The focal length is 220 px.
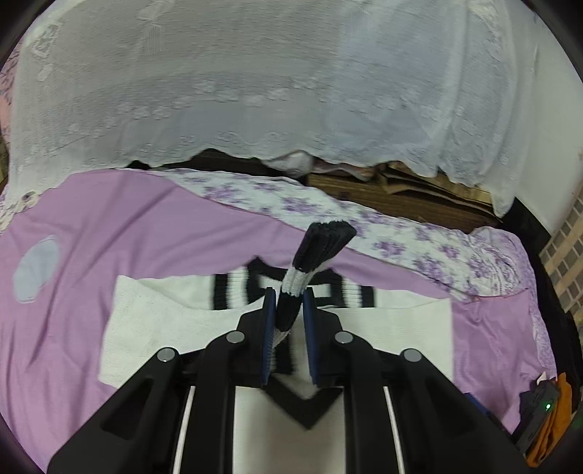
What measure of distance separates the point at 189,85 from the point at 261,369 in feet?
1.798

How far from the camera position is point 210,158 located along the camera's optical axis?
20.02 inches

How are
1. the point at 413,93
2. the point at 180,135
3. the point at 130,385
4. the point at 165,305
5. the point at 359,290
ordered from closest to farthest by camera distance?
1. the point at 130,385
2. the point at 165,305
3. the point at 359,290
4. the point at 413,93
5. the point at 180,135

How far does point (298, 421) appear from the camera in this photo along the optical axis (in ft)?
0.574

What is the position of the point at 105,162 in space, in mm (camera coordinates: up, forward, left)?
(230, 468, 544)

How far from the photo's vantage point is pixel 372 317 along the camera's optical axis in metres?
0.272

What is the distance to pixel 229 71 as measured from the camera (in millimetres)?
371

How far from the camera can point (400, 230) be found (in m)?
0.402

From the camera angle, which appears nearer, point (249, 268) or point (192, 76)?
point (249, 268)

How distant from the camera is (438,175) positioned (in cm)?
47.8

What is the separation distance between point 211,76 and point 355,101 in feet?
1.040

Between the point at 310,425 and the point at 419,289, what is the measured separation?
0.263 m

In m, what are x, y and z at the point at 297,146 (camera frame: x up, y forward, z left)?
(0.213, 0.479, -0.020)

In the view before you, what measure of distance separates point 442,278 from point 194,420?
418 millimetres

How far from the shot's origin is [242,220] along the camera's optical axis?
1.227 feet

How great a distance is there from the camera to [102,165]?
0.466 meters

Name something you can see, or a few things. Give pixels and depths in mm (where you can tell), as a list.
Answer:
- purple sheet (127, 226): 322 mm
- white lace cover (255, 80)
- white knit sweater (175, 321): 232 mm

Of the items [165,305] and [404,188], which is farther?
[404,188]
